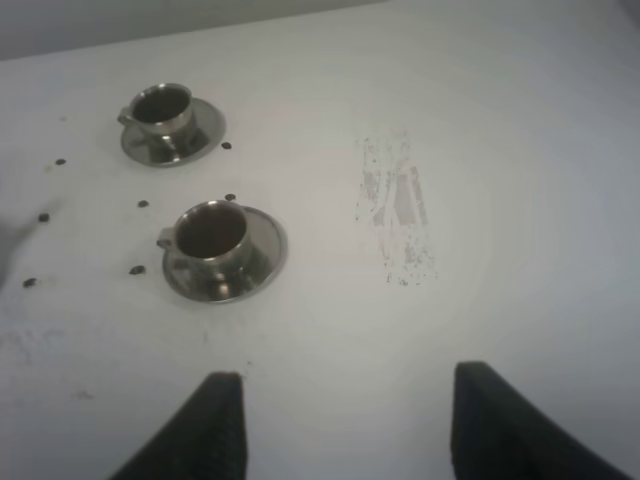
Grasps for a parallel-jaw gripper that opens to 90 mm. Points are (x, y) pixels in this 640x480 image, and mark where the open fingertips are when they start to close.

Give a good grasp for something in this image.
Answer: [[162, 278], [269, 234]]

